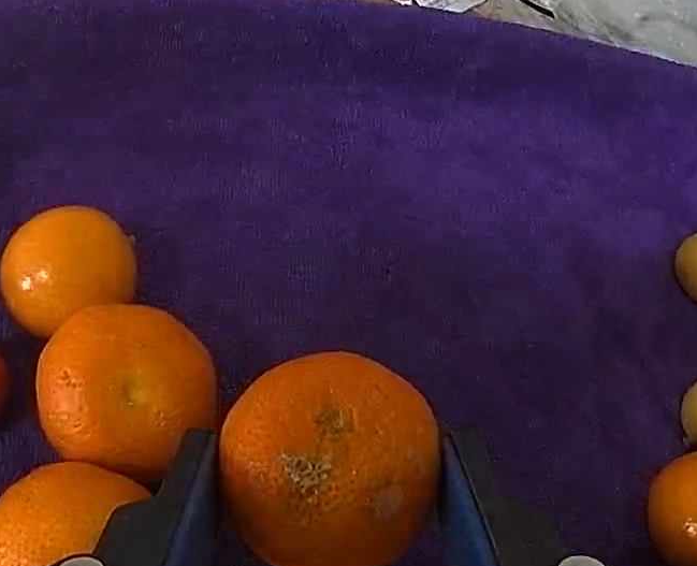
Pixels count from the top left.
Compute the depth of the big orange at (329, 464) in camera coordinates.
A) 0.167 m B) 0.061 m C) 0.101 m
C)
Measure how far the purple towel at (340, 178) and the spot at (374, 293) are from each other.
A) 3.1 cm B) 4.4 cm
B)
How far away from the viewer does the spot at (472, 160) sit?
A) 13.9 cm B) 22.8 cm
B)
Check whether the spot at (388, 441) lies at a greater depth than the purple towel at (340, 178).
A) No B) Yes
A)
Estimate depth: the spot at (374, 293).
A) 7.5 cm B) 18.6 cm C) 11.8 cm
B)
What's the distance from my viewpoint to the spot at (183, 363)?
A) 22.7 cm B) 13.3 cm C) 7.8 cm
B)
